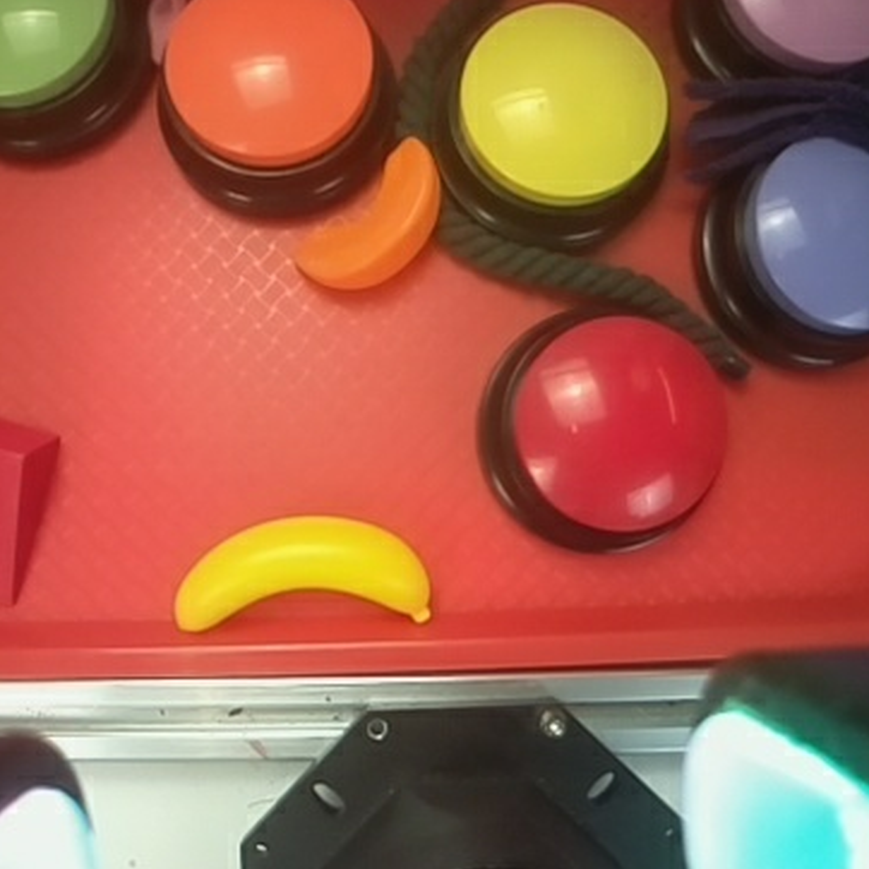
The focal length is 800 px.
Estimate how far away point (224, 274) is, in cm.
28.8
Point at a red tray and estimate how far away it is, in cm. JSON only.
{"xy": [150, 342], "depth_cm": 28.6}
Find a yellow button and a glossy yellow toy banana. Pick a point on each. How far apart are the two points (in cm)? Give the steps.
Yellow button: at (562, 109), depth ≈ 26.0 cm
Glossy yellow toy banana: at (298, 572), depth ≈ 26.9 cm
Difference across the image ≈ 17.8 cm
Depth difference = 26.9 - 26.0 = 0.9 cm
Distance = √(difference across the image² + depth difference²) = √(17.8² + 0.9²) = 17.8 cm
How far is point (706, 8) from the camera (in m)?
0.281
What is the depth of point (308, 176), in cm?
27.4
